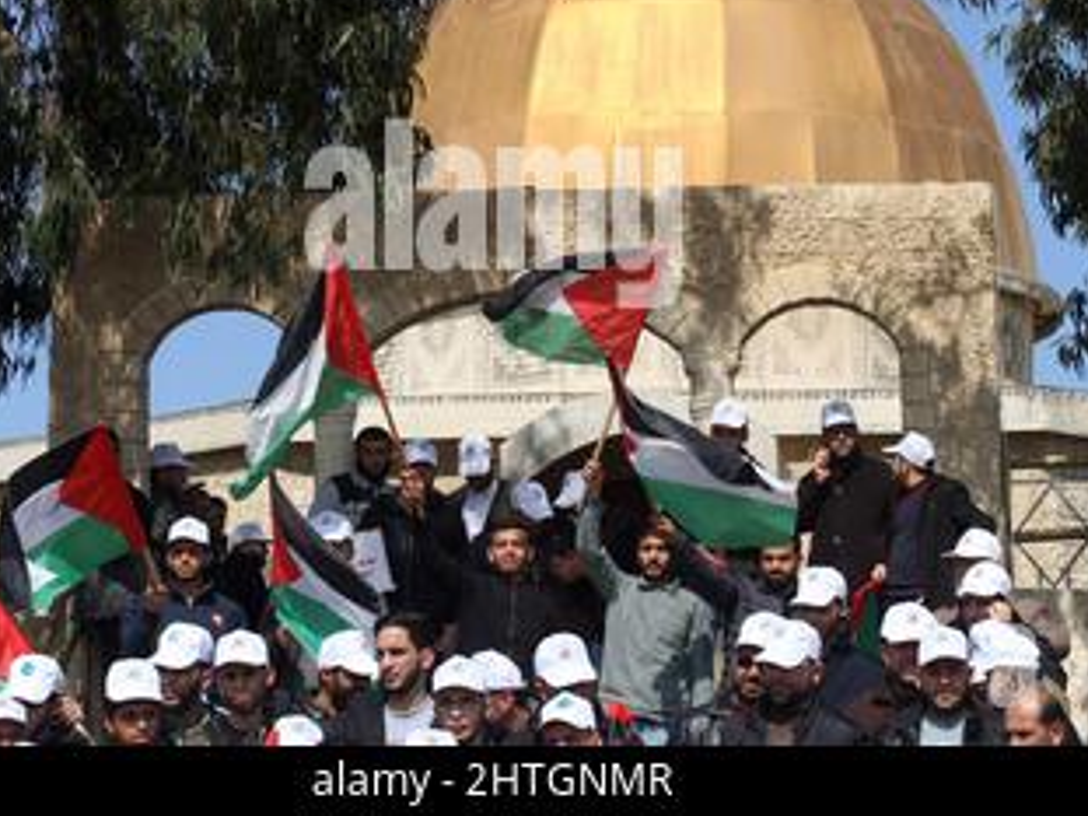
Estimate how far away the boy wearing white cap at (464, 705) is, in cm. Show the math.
Opposite edges: (457, 655), (463, 745)
True size ≈ 27.9 cm
Size in pixels = √((463 − 457)² + (745 − 655)²) = 90 px
Focal length ≈ 3730 px
Distance = focal length × true size ÷ size in pixels = 3730 × 27.9 ÷ 90 = 1156.3 cm
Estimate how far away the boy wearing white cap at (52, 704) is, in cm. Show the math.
Opposite edges: (29, 651), (73, 745)
True size ≈ 33.8 cm
Size in pixels = √((73 − 29)² + (745 − 651)²) = 104 px
Distance = focal length × true size ÷ size in pixels = 3730 × 33.8 ÷ 104 = 1212.2 cm
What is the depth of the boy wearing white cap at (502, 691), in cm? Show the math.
Opposite edges: (495, 650), (516, 745)
True size ≈ 30.4 cm
Size in pixels = √((516 − 495)² + (745 − 650)²) = 97 px
Distance = focal length × true size ÷ size in pixels = 3730 × 30.4 ÷ 97 = 1169.0 cm
